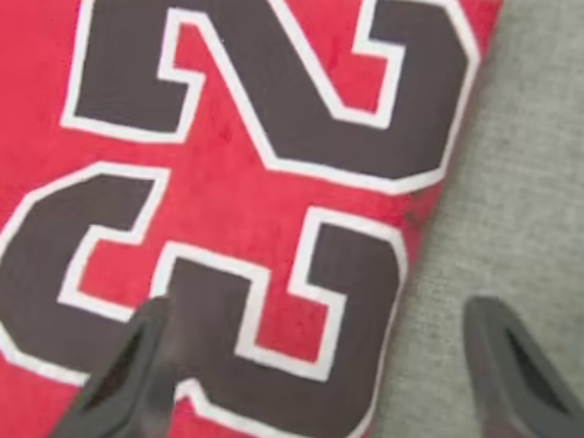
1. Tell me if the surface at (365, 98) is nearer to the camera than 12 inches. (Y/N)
Y
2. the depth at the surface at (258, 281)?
The camera is 5.1 inches from the surface at (258, 281).
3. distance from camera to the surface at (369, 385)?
I'd say 5.2 inches.
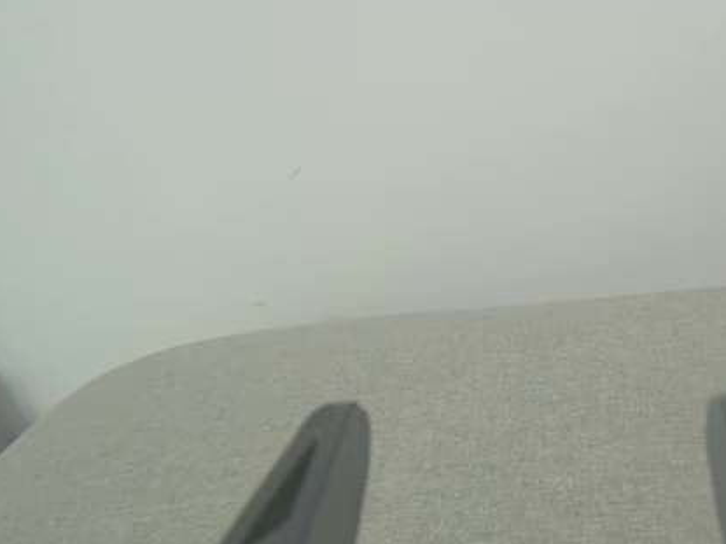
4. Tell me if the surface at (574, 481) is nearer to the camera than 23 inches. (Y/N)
Y
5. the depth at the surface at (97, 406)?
The camera is 20.8 inches from the surface at (97, 406).
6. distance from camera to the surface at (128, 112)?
I'd say 29.4 inches.
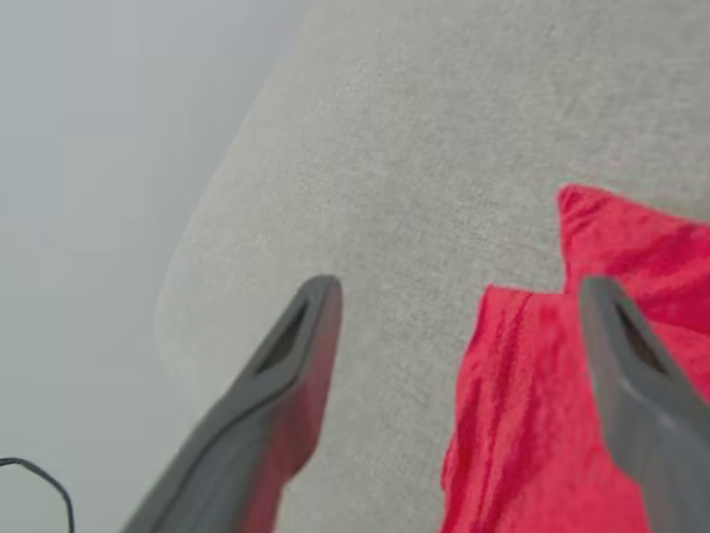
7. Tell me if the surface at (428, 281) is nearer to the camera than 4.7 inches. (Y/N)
N
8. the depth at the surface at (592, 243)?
The camera is 6.7 inches from the surface at (592, 243).
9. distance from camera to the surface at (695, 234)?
I'd say 6.1 inches.
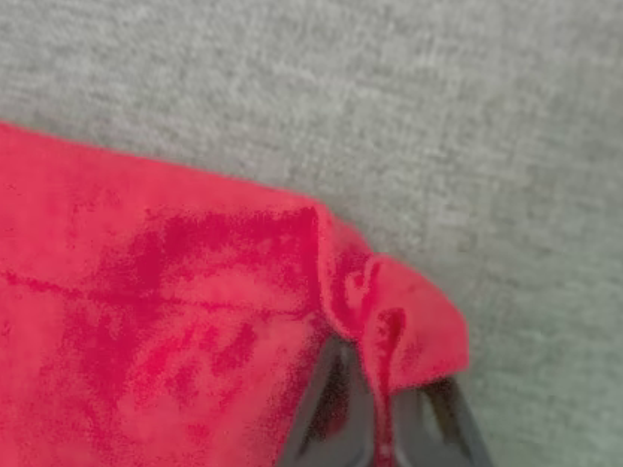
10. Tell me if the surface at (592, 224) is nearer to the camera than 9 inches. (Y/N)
Y
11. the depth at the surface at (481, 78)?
The camera is 4.0 inches from the surface at (481, 78).
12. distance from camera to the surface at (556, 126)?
I'd say 3.9 inches.
